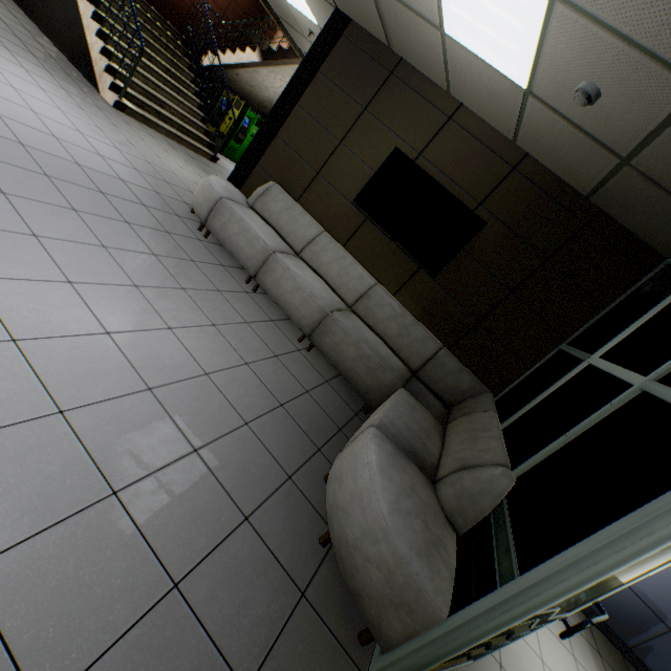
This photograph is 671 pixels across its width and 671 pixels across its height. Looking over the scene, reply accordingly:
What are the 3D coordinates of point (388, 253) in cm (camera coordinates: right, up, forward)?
(71, 110, 449)

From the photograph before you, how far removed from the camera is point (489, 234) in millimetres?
4027

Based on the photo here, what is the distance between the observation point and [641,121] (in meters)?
2.27

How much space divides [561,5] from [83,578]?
3.80 metres

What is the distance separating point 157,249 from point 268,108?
10003 mm

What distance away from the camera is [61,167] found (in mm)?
3398

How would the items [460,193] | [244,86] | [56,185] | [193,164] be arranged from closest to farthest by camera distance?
[56,185]
[460,193]
[193,164]
[244,86]

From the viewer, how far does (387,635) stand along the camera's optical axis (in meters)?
1.72

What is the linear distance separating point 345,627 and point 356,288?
3.42 m

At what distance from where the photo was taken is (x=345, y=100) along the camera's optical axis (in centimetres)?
454

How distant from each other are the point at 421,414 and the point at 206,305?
7.82 ft

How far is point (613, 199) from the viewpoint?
3.26m

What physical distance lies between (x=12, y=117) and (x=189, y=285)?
2545 millimetres

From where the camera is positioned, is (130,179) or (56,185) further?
(130,179)

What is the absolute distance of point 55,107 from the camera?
4.39 meters

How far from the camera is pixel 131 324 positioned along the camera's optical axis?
2.45 metres

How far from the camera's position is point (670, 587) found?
365 centimetres

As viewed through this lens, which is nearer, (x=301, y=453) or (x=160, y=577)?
(x=160, y=577)

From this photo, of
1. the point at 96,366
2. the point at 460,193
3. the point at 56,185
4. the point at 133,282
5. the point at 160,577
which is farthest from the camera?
the point at 460,193

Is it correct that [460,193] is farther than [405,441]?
Yes

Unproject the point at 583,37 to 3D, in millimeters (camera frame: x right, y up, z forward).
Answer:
(1537, 1849, 2080)

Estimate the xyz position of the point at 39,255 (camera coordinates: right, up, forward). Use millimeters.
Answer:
(-2066, 559, 2340)

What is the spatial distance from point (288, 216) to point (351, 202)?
36.1 inches
